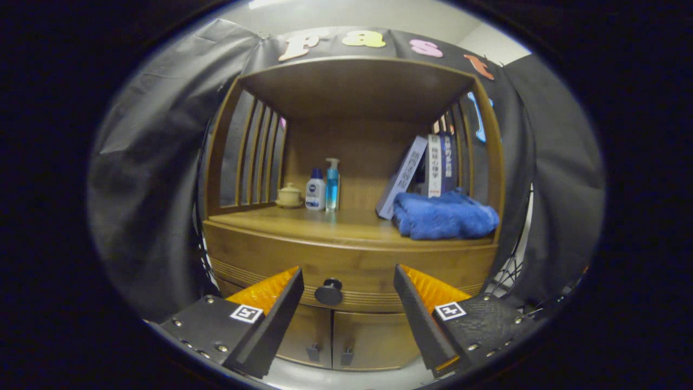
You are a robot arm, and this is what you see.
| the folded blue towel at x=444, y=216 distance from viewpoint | 23.5 cm |
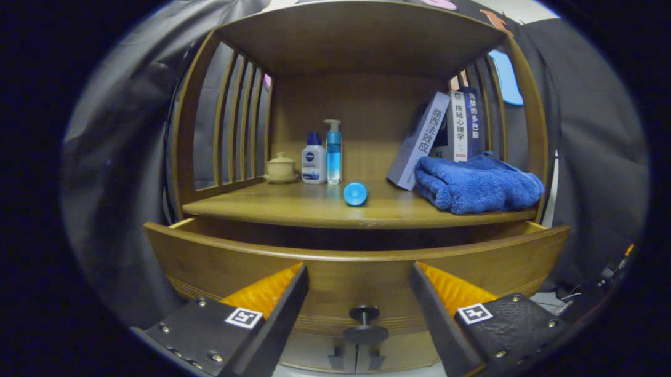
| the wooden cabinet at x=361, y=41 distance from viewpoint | 33.0 cm |
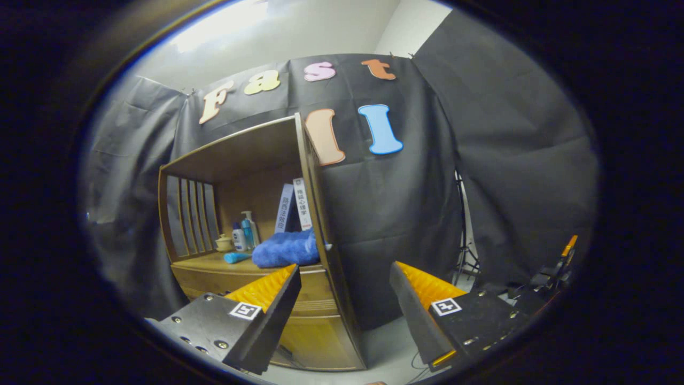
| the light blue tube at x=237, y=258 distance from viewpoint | 40.7 cm |
